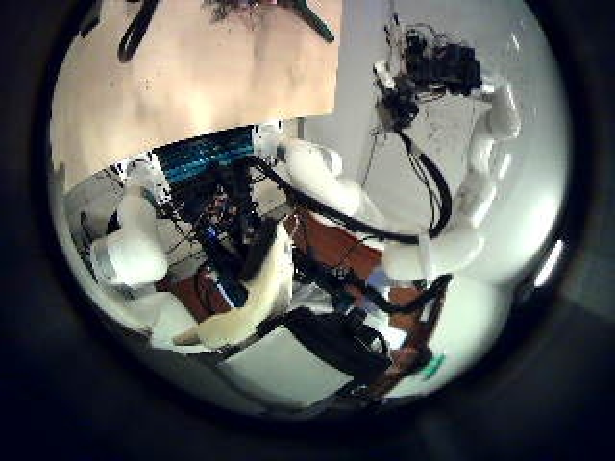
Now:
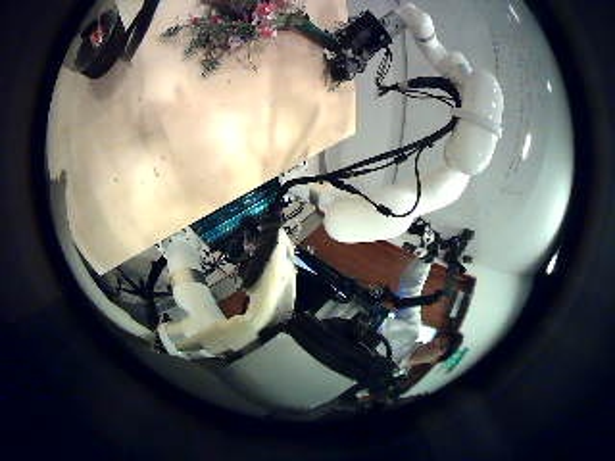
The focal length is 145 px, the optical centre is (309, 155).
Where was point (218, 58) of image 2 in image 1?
[226, 11]
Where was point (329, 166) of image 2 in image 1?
hidden
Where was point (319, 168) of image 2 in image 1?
hidden
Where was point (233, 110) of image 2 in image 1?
[226, 52]
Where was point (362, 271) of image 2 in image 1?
[328, 264]
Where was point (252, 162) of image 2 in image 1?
[231, 102]
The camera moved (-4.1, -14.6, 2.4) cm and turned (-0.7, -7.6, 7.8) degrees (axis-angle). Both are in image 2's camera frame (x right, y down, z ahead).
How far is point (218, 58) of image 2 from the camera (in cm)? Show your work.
In image 1: (226, 11)
Lens distortion: too large to triangulate
Depth by eye ≈ 24.1 cm
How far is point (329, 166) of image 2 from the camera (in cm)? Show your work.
In image 1: hidden, so can't triangulate
Depth by eye ≈ 162.0 cm
